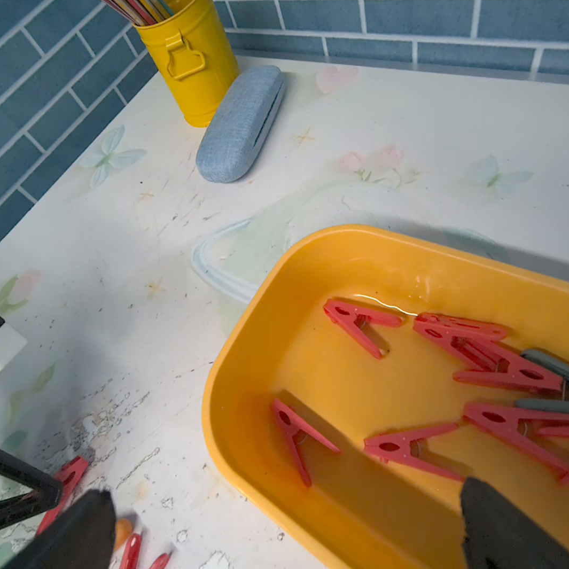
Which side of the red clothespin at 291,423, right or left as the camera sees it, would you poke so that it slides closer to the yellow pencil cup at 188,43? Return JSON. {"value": "right"}
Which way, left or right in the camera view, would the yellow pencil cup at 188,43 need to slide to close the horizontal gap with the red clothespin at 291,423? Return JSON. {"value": "right"}
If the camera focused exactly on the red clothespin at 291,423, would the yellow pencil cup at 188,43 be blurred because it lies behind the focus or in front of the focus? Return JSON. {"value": "behind the focus"}
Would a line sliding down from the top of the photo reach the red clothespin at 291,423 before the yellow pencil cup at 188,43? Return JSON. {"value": "no"}
